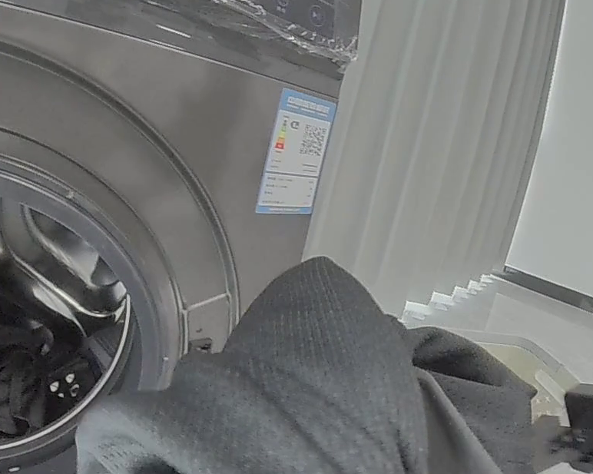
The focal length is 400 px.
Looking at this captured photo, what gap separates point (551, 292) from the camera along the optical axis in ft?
7.175

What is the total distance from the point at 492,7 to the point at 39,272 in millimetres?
1606

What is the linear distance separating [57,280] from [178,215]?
356 millimetres

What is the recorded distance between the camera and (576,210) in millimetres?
2043

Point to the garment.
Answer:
(294, 436)

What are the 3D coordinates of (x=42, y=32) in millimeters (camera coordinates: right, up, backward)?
(-154, 111, -199)

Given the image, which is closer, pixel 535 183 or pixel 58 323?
pixel 58 323

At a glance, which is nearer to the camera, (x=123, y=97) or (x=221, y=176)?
(x=123, y=97)

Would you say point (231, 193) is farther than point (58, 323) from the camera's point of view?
No

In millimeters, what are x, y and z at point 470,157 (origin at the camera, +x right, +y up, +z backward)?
(703, 313, -1494)

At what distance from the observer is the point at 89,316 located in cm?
60.2

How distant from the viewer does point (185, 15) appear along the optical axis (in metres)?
0.240

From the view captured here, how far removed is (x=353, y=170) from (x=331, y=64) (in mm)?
784

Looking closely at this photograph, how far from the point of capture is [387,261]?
1.361 m

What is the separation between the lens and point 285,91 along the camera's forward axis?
1.037 feet

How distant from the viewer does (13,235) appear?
48.0 centimetres

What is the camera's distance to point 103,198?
0.891 ft

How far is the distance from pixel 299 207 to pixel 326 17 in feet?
0.571
